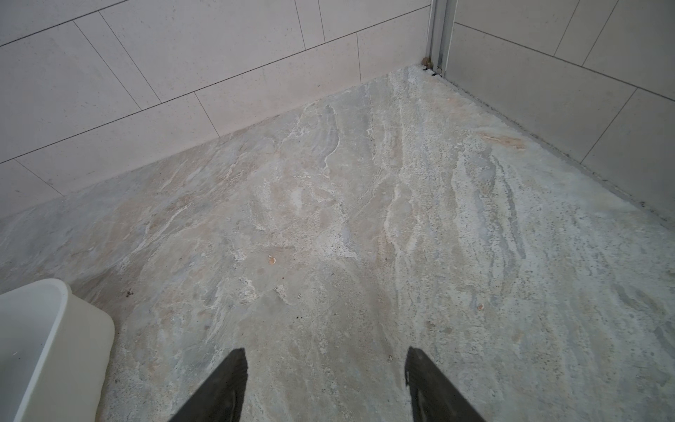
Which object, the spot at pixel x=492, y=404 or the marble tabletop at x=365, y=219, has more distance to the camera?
the marble tabletop at x=365, y=219

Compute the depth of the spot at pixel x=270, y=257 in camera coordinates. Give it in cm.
26.6 cm

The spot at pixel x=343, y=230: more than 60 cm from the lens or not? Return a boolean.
false

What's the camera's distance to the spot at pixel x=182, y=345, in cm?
22.8 cm

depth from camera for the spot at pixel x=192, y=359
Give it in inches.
8.6 in

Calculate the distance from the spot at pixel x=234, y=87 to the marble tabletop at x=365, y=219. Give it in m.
0.350 m

